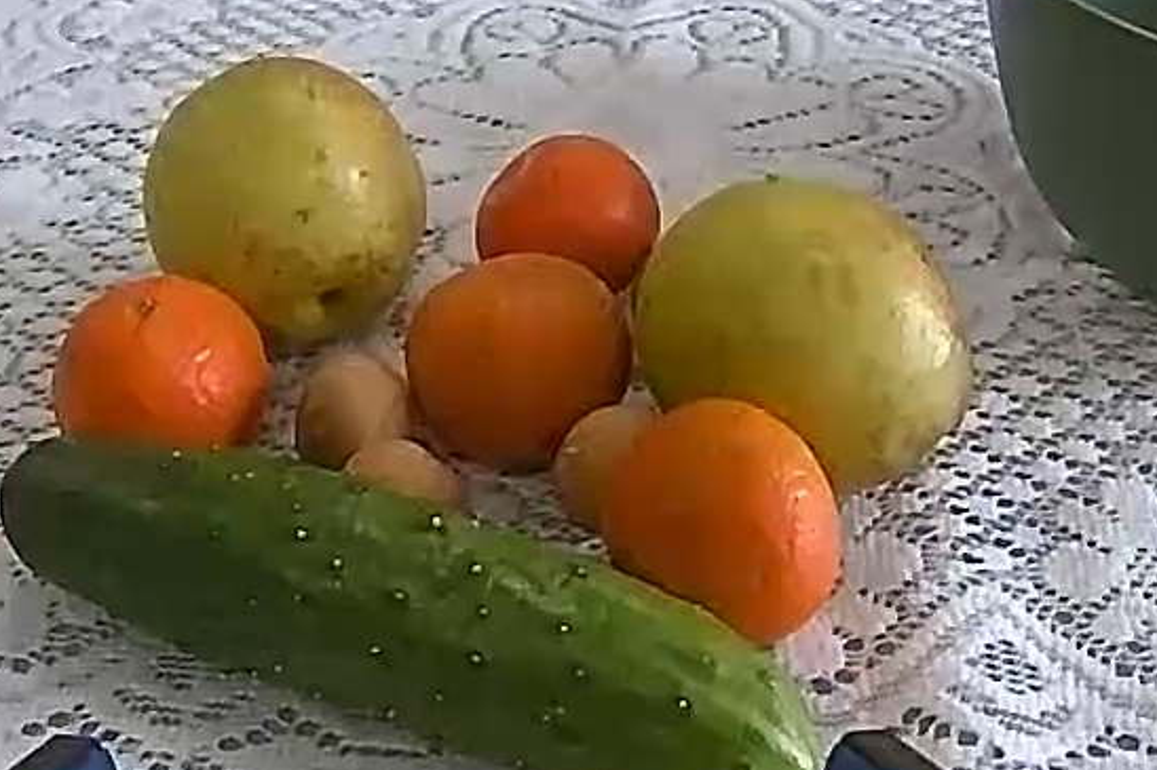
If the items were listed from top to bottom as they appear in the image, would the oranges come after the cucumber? No
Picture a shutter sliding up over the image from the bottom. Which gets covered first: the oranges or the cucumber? The cucumber
